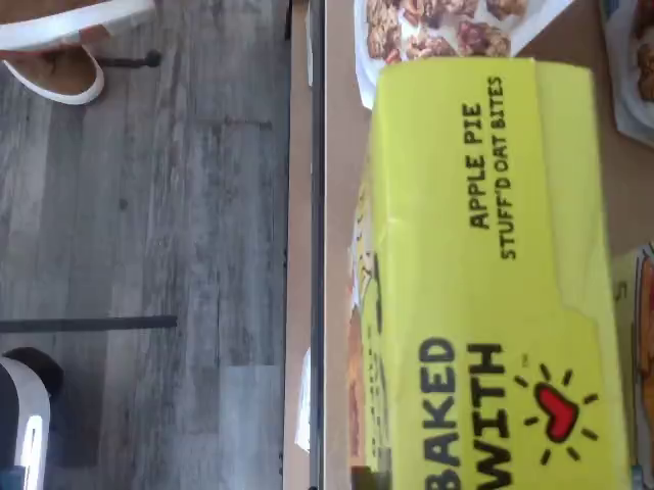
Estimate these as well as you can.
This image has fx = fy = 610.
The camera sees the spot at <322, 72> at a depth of 0.316m.
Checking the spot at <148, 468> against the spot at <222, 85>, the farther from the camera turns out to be the spot at <222, 85>.
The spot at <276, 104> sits 1.099m from the camera.
